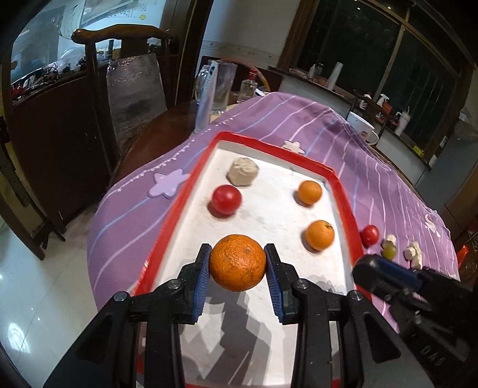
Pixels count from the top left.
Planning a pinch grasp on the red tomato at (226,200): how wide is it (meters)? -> 0.031 m.
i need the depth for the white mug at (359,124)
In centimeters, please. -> 45.7 cm.
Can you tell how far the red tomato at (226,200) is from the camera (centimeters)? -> 18.2 cm.
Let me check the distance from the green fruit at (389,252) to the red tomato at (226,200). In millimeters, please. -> 255 mm.
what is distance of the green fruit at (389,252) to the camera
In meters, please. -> 0.202 m.
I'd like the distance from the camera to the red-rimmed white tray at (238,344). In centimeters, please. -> 11.3 cm.
